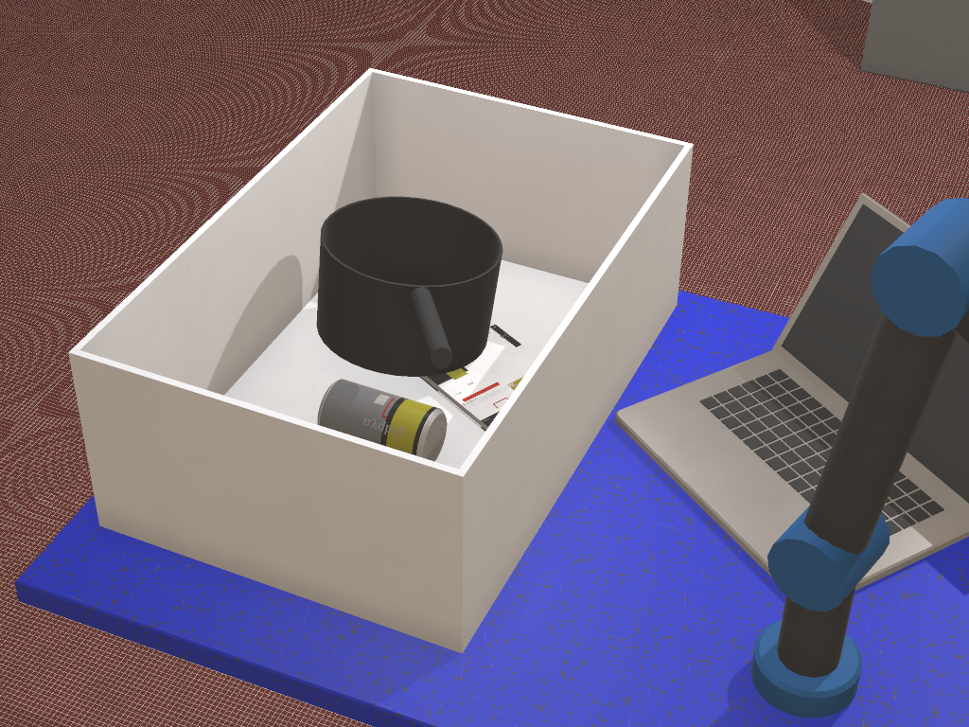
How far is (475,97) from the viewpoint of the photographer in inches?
75.79

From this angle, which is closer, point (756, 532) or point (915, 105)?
point (756, 532)

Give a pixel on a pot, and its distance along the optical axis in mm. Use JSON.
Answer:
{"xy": [393, 310], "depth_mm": 1771}

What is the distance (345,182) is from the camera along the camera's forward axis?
198.0 centimetres

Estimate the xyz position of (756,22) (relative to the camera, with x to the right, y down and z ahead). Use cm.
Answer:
(65.6, -82.3, 405.4)

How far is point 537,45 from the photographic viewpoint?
394.6cm

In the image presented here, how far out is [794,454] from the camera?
175.7 centimetres

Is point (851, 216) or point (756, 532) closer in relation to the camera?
point (756, 532)

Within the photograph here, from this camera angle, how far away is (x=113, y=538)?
1.667 metres

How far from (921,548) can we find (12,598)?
145.7cm

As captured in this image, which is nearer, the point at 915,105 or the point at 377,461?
the point at 377,461

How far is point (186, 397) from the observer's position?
150.9cm

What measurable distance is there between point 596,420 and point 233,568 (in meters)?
0.417

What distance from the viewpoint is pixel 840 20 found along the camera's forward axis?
4.067m

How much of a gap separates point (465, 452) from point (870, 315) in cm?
45.9

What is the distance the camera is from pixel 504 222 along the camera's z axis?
2012 mm

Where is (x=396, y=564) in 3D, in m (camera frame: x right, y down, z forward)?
(-0.079, 0.182, 1.520)

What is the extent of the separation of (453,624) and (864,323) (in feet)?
1.928
